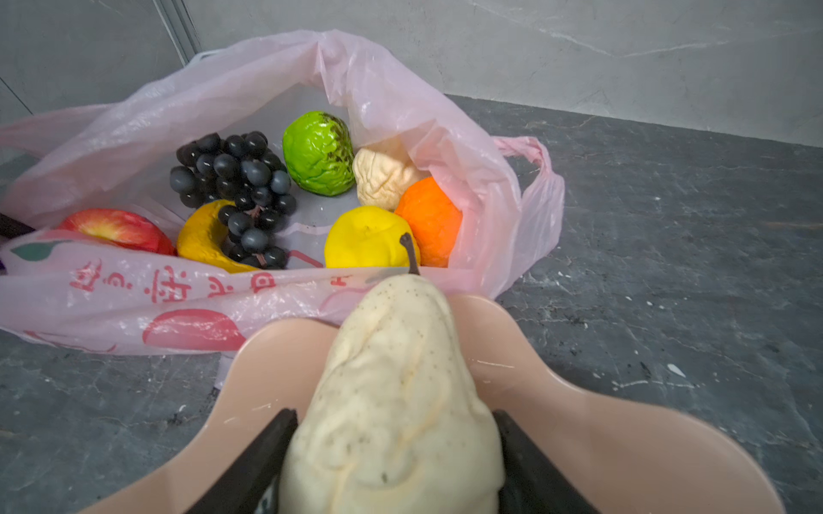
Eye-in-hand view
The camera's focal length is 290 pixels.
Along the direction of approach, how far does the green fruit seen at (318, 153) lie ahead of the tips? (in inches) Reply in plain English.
The forward offset of the green fruit seen at (318, 153) from the gripper's fingertips along the gripper's pointing direction is 8.0 in.
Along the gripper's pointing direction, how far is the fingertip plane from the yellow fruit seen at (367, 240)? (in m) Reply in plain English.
For the fingertips to be even with the yellow fruit seen at (367, 240), the arm must advance 0.096 m.
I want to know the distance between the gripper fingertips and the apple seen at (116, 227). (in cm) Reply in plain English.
The apple seen at (116, 227) sits 21.3 cm from the gripper's fingertips.
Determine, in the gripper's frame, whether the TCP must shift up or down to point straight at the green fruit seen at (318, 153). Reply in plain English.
For pointing at the green fruit seen at (318, 153), the required vertical shift in the end effector's frame is up.
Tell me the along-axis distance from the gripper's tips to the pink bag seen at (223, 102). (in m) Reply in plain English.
Looking down the gripper's axis, the fingertips are behind the pink bag seen at (223, 102) by 0.189 m.
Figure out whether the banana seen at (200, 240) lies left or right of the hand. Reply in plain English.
In this image, the banana seen at (200, 240) sits on the gripper's left.
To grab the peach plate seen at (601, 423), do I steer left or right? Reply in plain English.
Relative to my fingers, the peach plate seen at (601, 423) is on my right.
